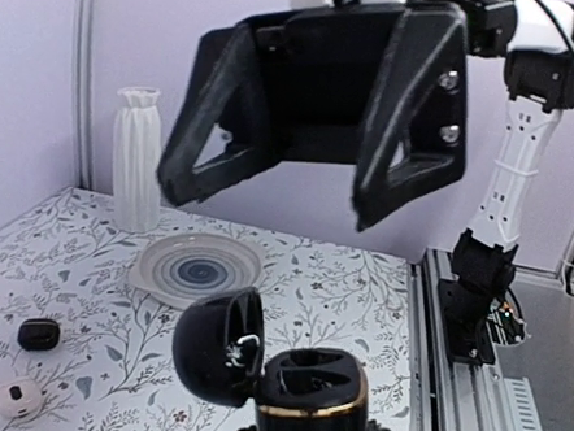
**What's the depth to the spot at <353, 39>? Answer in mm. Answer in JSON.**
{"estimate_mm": 157}

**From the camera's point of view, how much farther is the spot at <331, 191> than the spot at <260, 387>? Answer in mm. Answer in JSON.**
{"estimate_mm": 721}

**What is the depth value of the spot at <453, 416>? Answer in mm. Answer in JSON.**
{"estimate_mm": 450}

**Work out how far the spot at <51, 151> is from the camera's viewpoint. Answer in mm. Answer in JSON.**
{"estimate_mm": 796}

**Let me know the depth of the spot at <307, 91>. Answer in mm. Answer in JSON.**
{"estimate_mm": 184}

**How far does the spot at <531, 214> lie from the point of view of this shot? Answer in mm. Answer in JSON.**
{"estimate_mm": 742}

